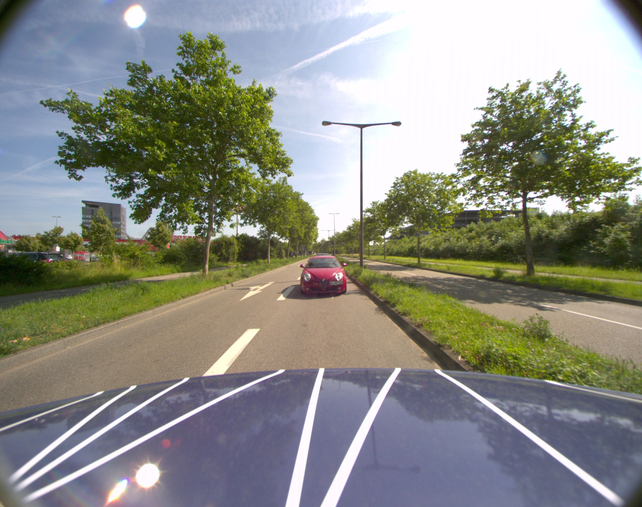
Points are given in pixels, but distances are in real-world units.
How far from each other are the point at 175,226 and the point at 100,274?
15.8 ft

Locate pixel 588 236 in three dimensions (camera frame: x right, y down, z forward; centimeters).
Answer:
(2463, -184, 2089)

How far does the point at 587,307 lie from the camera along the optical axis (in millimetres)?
7041

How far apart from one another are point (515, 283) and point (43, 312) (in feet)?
59.0

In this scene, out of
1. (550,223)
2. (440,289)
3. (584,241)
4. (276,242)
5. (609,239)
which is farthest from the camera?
(276,242)

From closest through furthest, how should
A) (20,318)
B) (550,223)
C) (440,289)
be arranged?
(20,318) → (440,289) → (550,223)

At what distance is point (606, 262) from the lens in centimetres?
1734

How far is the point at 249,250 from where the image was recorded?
39729 millimetres

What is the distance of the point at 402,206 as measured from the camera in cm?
2634

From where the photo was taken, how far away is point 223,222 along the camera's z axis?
15.1 meters

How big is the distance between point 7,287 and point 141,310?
928 centimetres

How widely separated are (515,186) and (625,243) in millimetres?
12991

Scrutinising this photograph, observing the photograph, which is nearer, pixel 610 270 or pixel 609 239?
pixel 610 270

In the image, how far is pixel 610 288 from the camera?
29.6ft

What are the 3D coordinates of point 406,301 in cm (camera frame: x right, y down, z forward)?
(227, 122, 604)

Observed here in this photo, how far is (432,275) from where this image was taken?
55.1ft

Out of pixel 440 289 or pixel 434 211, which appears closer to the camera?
pixel 440 289

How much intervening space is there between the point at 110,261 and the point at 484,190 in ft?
85.2

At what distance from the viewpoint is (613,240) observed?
17443mm

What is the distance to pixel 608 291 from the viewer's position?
8402mm

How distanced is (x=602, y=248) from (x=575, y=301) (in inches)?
668

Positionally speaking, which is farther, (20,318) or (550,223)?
(550,223)

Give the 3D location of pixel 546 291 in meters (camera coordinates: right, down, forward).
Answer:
(9.59, 1.54, 9.66)
